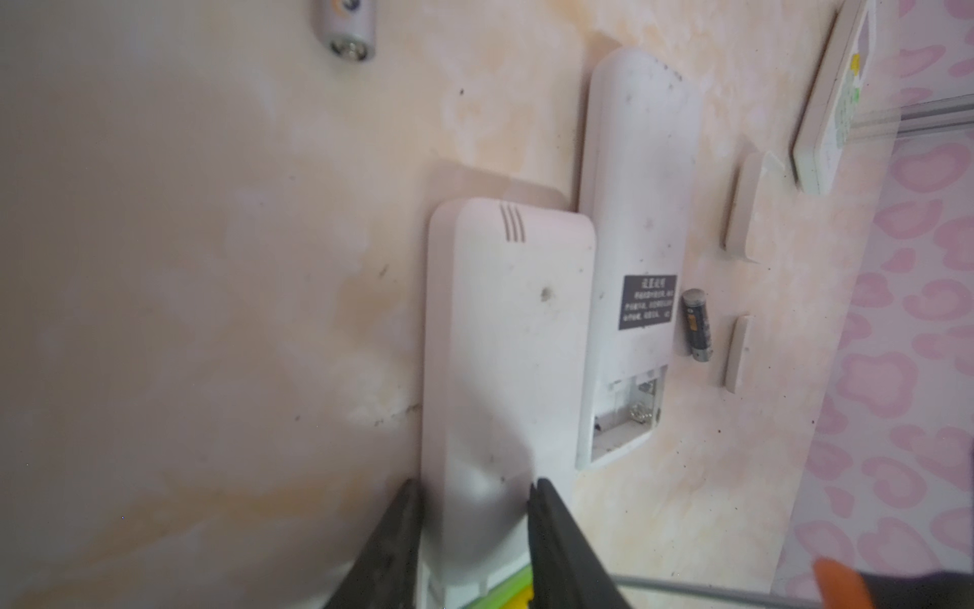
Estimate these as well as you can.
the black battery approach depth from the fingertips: 9 cm
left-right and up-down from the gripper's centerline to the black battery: right by 11 cm; up by 1 cm
